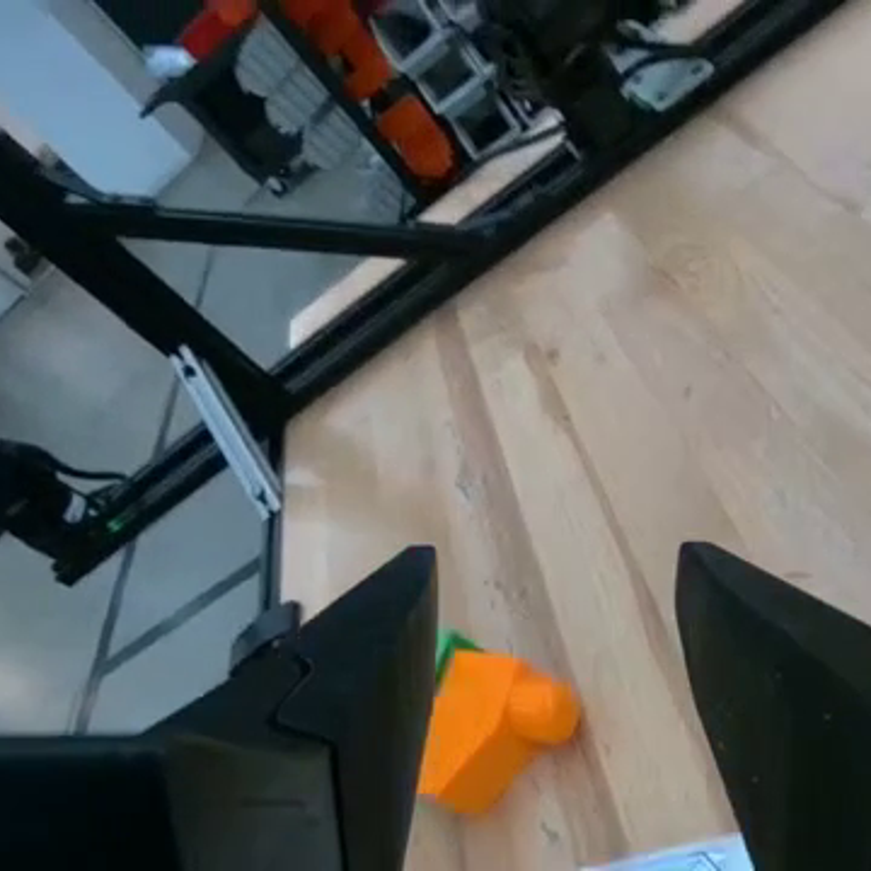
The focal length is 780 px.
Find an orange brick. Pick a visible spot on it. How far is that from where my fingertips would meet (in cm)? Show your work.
Where the fingertips would meet: pixel (552, 573), depth ≈ 10.9 cm
Orange brick: pixel (487, 729), depth ≈ 31.7 cm
Forward = object depth - fingertip depth = 31.7 - 10.9 = 20.8 cm
Right of the fingertips ≈ -0.6 cm
Down from the fingertips ≈ 9.9 cm
Total distance = √(forward² + right² + down²) = √(20.8² + (-0.6)² + 9.9²) = 23.0 cm
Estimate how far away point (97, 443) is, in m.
3.409
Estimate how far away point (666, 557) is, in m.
0.354
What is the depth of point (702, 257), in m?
0.474
